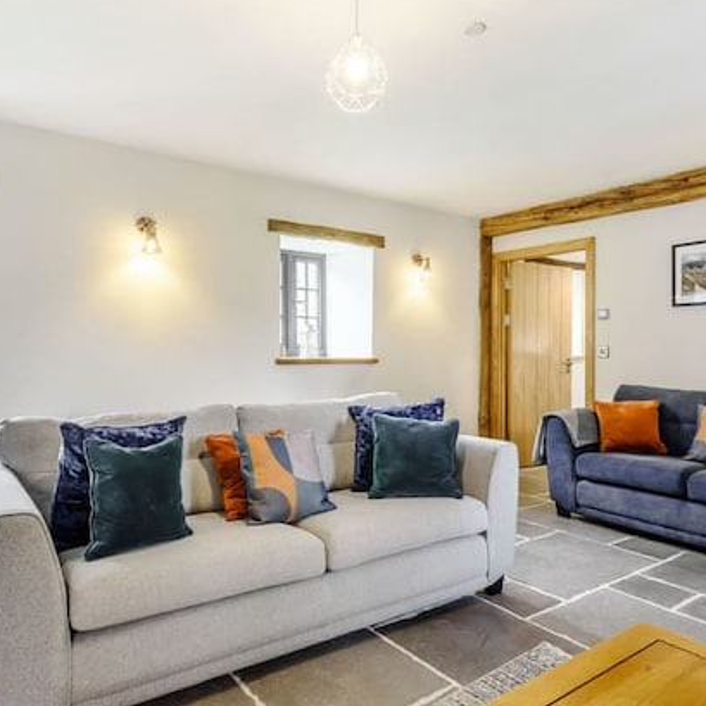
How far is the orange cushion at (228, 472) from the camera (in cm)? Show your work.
Edge pixels: (218, 433), (241, 519)
Real size: about 38.8 cm
Size in the image = sqrt((241 - 218)^2 + (519 - 433)^2) = 89 px
Focal length: about 600 px
Distance = focal length * real size / size in the image = 600 * 38.8 / 89 = 261.6 cm
